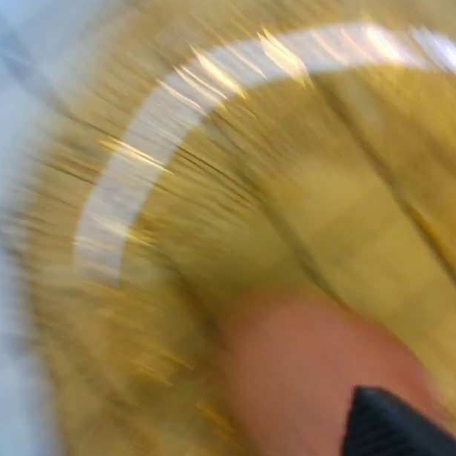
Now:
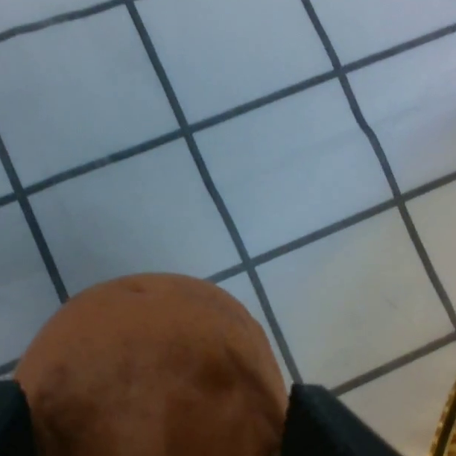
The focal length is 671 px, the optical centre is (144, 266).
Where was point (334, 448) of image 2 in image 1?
on the gripper
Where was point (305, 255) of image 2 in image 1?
out of view
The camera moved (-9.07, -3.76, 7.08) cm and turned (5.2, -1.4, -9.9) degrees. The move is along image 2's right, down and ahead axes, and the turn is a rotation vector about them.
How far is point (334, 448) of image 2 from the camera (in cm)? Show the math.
Same point in image 1: it moves with the camera, so can't triangulate
Depth ≈ 9.2 cm
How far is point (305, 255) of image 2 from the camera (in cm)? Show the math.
Same point in image 1: out of view, so can't triangulate
Depth ≈ 18.1 cm
